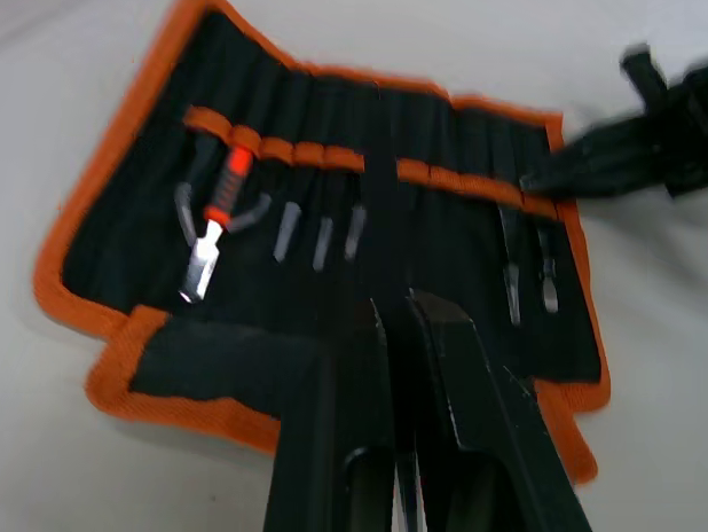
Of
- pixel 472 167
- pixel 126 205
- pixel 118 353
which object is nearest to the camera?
pixel 118 353

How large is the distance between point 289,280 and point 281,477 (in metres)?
0.121

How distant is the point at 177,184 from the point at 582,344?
0.568ft

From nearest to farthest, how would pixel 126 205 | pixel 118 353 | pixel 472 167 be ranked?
pixel 118 353 → pixel 126 205 → pixel 472 167

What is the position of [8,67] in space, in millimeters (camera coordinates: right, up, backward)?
(-156, 90, -201)

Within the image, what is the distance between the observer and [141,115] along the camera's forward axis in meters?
0.186

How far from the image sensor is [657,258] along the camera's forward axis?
0.201m

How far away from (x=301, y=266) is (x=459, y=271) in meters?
0.065

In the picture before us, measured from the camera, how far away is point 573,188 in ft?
0.669

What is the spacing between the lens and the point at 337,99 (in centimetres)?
22.8

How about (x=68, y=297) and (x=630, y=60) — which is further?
(x=630, y=60)

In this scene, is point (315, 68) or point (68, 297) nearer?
point (68, 297)

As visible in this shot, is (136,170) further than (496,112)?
No

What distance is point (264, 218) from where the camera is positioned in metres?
0.187

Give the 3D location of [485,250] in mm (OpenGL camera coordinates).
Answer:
(56, 7, -195)

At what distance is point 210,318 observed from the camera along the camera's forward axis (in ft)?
0.530

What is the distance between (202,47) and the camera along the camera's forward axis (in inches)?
8.21

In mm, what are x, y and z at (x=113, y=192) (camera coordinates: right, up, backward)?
(-92, 28, -173)

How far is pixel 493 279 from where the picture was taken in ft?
0.616

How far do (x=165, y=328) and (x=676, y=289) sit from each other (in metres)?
0.207

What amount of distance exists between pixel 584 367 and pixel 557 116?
0.145 m

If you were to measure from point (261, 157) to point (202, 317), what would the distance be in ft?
0.258

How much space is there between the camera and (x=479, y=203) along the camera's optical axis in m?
0.208
